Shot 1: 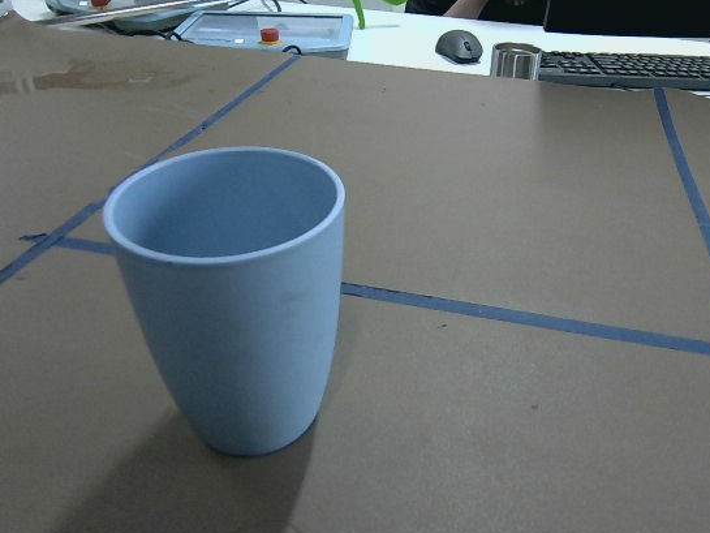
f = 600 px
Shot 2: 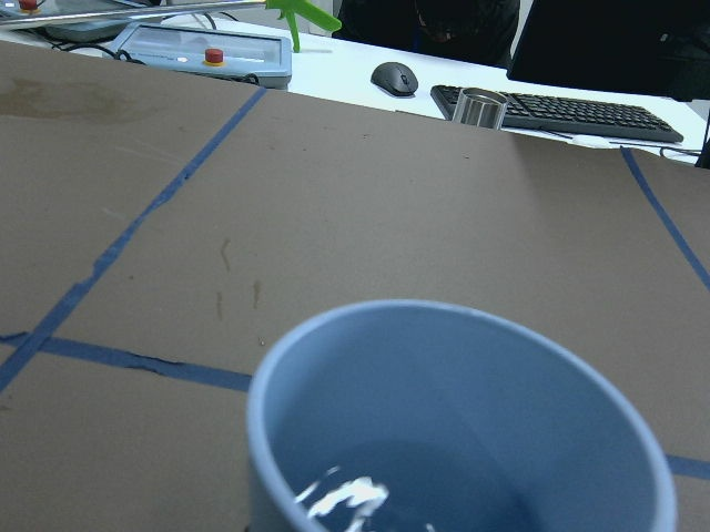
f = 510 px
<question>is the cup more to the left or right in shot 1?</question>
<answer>Left</answer>
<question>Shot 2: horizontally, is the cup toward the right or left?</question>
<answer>Right</answer>
